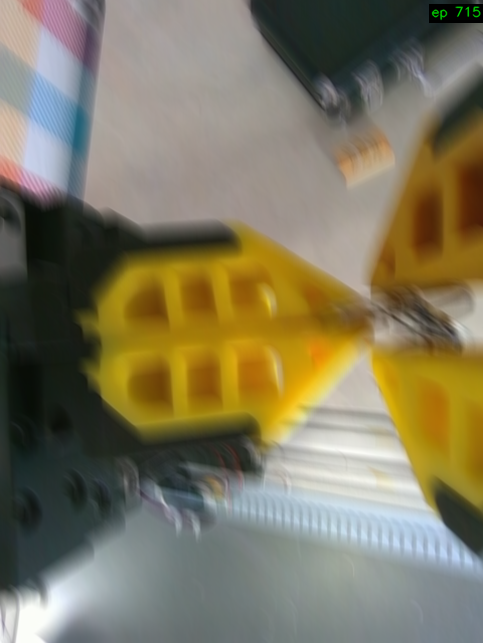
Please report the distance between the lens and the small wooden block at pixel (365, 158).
466 millimetres
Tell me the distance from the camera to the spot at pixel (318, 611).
432 millimetres
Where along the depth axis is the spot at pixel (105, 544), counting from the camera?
559 millimetres
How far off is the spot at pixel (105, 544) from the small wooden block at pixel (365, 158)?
621 millimetres
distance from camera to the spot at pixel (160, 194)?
605 millimetres
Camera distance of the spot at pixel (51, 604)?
582 millimetres
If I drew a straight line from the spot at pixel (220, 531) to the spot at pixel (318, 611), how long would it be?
138 millimetres
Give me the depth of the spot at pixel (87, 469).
106 millimetres
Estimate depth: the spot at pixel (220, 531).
491 millimetres
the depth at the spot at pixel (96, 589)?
554 millimetres
